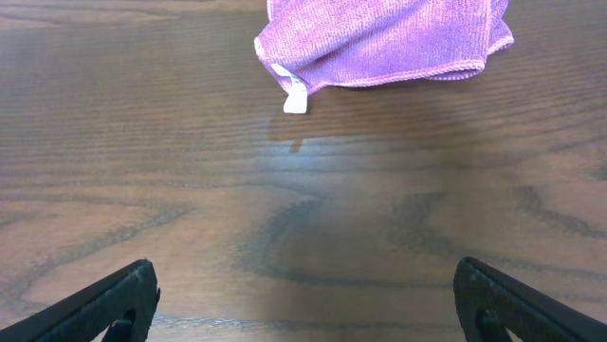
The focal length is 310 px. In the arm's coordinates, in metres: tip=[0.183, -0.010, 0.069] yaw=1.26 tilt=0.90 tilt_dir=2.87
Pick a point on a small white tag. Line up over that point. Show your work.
Small white tag: at (296, 104)
Spot straight below the gripper: (307, 302)
Offset right in the picture ≈ -0.007 m
Offset up in the picture ≈ 0.123 m
Picture right, in the arm's axes = (cos(yaw), sin(yaw)) = (cos(1.26), sin(1.26)) = (0.306, 0.952)
Picture up, in the arm's axes = (-sin(yaw), cos(yaw)) = (-0.952, 0.306)
Move = offset right × picture right + offset up × picture up = -0.007 × (0.306, 0.952) + 0.123 × (-0.952, 0.306) = (-0.119, 0.031) m
New position = tip + move = (0.183, -0.010) + (-0.119, 0.031) = (0.064, 0.021) m
Distance to move = √((-0.119)² + 0.031²) = 0.123 m
Lined up before moving (within 0.02 m)? 0.123 ≥ 0.02, so no
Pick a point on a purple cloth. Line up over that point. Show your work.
Purple cloth: at (346, 43)
Spot straight below the gripper: (307, 302)
Offset right in the picture ≈ 0.026 m
Offset up in the picture ≈ 0.143 m
Picture right, in the arm's axes = (cos(yaw), sin(yaw)) = (cos(1.26), sin(1.26)) = (0.306, 0.952)
Picture up, in the arm's axes = (-sin(yaw), cos(yaw)) = (-0.952, 0.306)
Move = offset right × picture right + offset up × picture up = 0.026 × (0.306, 0.952) + 0.143 × (-0.952, 0.306) = (-0.128, 0.069) m
New position = tip + move = (0.183, -0.010) + (-0.128, 0.069) = (0.055, 0.059) m
Distance to move = √((-0.128)² + 0.069²) = 0.145 m
Lined up before moving (within 0.02 m)? 0.145 ≥ 0.02, so no
